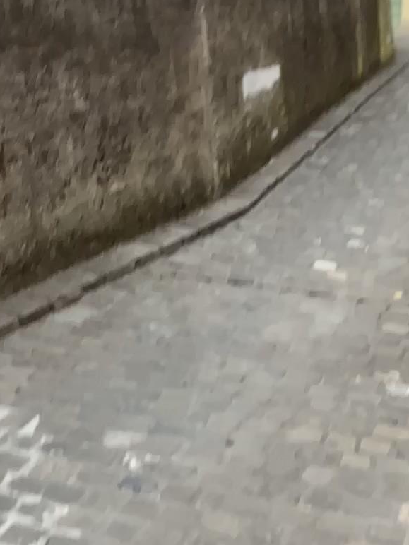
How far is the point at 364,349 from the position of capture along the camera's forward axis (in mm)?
3574

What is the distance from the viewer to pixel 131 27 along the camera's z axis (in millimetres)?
4554

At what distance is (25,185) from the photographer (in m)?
3.96

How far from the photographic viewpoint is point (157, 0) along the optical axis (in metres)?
4.74

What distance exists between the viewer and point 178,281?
4.19m

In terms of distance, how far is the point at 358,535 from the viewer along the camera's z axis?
251cm

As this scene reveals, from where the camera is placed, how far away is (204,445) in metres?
2.91
